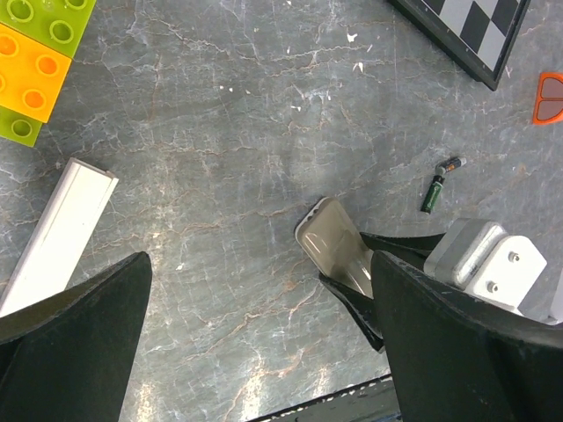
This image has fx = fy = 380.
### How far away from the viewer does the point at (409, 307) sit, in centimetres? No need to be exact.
11 cm, roughly.

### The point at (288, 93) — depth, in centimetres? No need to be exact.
It's roughly 29 cm from the lens.

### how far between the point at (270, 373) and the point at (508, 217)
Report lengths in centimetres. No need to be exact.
About 40 cm, straight-line.

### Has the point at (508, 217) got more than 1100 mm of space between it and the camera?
No.

